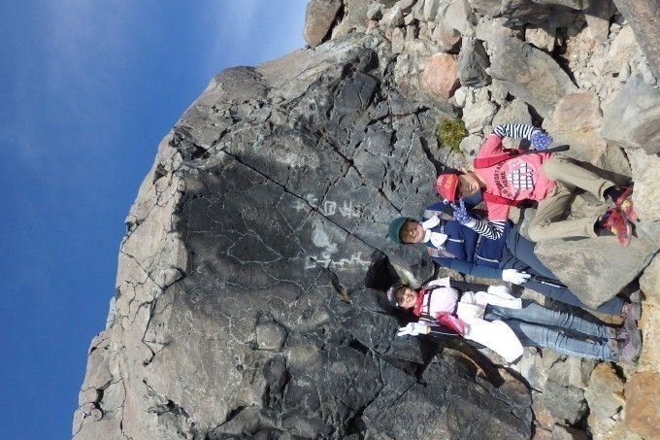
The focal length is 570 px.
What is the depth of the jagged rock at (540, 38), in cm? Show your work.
Endpoints: (524, 39), (556, 39)
Actual span ≈ 36.6 cm
Apparent span = 556 - 524 = 32 px
Depth = focal length · actual span / apparent span = 570 · 36.6 / 32 = 651.9 cm
